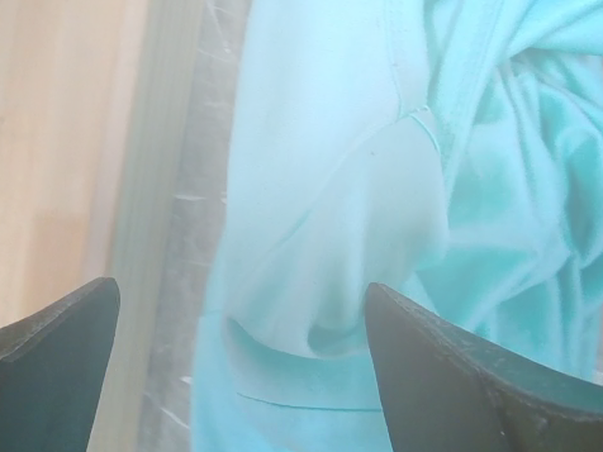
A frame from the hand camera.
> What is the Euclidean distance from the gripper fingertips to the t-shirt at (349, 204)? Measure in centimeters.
4.2 cm
